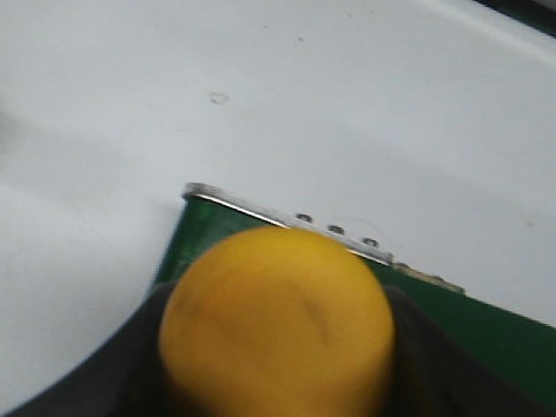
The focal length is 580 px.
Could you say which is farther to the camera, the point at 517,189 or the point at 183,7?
the point at 517,189

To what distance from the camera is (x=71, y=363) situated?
0.252 m

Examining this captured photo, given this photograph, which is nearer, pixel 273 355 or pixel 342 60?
pixel 273 355

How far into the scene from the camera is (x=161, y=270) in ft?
0.670

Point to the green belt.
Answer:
(510, 370)

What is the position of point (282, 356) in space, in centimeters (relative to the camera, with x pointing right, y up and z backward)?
(0.1, -2.4, -9.6)

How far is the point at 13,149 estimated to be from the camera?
26.2cm

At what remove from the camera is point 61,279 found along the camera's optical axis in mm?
256

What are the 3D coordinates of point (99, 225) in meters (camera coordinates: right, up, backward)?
(-0.081, -0.008, -0.264)

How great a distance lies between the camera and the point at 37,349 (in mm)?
249

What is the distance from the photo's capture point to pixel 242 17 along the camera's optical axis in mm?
304

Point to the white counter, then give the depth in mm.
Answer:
(251, 65), 299 mm

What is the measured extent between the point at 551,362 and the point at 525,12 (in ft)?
0.708

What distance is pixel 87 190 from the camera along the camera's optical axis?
26.6 cm

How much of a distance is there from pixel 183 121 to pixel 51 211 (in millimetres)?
74

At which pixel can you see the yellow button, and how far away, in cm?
[277, 350], 9.6 cm

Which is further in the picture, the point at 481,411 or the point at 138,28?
the point at 138,28

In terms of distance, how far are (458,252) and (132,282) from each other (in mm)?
167

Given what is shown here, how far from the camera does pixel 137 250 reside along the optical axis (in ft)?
0.874
